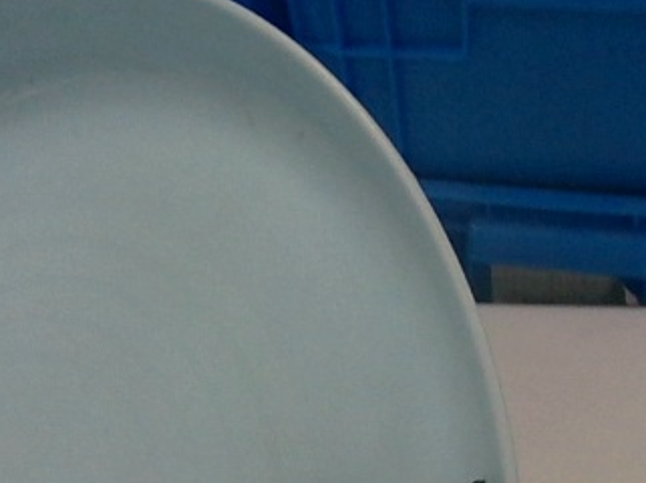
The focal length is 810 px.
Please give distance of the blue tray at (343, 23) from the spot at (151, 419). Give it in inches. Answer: 13
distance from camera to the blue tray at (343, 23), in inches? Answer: 16
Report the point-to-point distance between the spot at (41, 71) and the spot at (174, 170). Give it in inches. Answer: 1
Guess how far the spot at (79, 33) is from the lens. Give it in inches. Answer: 5
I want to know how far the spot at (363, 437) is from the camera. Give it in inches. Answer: 4
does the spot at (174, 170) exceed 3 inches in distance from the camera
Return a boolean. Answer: true
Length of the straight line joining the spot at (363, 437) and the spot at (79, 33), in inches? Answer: 3
